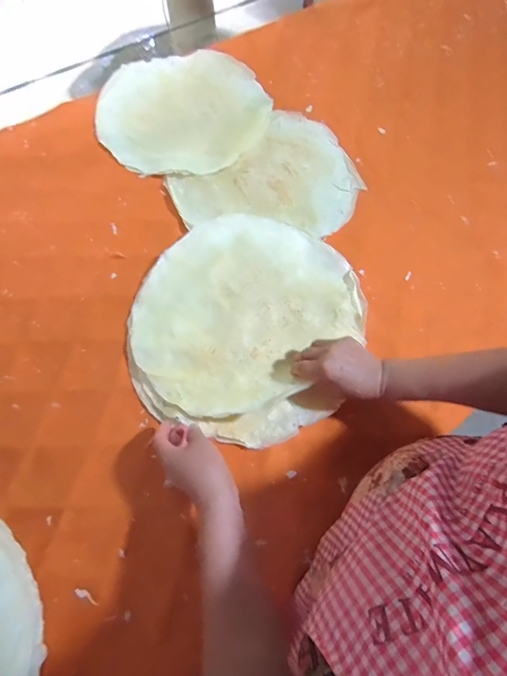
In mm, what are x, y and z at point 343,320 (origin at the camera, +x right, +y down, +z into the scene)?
(146, -29, 637)

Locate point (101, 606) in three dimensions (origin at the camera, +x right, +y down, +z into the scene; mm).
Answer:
(-188, 333, 494)

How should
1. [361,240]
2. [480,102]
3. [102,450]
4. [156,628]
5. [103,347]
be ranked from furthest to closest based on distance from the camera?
1. [480,102]
2. [361,240]
3. [103,347]
4. [102,450]
5. [156,628]

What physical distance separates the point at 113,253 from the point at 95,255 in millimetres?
33

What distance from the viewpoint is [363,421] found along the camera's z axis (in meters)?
0.578

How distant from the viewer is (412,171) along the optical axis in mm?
815

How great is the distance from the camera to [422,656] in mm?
216

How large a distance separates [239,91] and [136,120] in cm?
23.5

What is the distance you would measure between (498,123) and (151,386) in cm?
93.5

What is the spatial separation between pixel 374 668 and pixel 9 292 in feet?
2.320

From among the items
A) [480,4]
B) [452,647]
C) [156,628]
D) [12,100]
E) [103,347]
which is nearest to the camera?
[452,647]

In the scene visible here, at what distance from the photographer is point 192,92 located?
2.826ft

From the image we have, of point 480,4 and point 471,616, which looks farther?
point 480,4

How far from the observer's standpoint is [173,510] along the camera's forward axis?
0.540 meters

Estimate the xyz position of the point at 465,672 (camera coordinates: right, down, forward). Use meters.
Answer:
(0.098, 0.156, 0.184)

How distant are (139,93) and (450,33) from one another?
83.3 centimetres

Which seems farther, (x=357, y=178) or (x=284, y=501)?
(x=357, y=178)

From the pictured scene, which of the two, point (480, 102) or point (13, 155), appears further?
point (480, 102)

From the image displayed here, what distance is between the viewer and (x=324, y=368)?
522 millimetres

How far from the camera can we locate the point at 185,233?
0.710 meters

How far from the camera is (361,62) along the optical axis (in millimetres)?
989

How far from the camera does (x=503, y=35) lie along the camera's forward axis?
40.97 inches

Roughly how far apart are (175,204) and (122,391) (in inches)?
14.39
